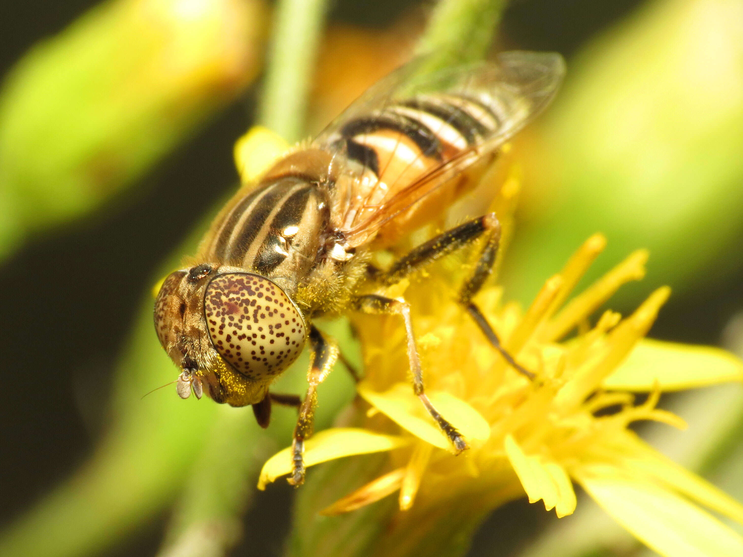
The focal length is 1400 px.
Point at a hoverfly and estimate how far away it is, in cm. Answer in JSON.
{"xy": [339, 232], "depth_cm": 3.1}
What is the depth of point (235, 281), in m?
0.03
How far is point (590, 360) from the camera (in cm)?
3.2
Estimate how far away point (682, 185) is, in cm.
4.5
